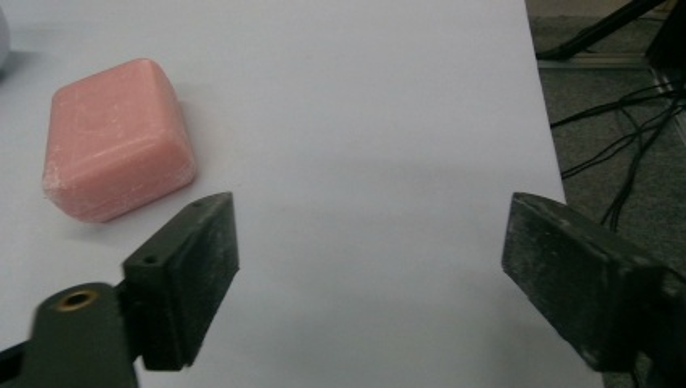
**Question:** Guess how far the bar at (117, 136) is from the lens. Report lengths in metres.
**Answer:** 0.139 metres from the camera.

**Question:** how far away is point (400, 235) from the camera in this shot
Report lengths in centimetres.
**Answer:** The camera is 12.5 centimetres from point (400, 235).

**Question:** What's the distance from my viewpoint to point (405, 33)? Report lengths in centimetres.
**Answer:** It's 20.2 centimetres away.

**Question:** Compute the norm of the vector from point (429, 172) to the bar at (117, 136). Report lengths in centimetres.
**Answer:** Roughly 12.5 centimetres.

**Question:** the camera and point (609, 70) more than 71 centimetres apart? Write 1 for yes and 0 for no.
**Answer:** 1

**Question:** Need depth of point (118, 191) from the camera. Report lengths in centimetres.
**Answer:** It's about 13.8 centimetres away.

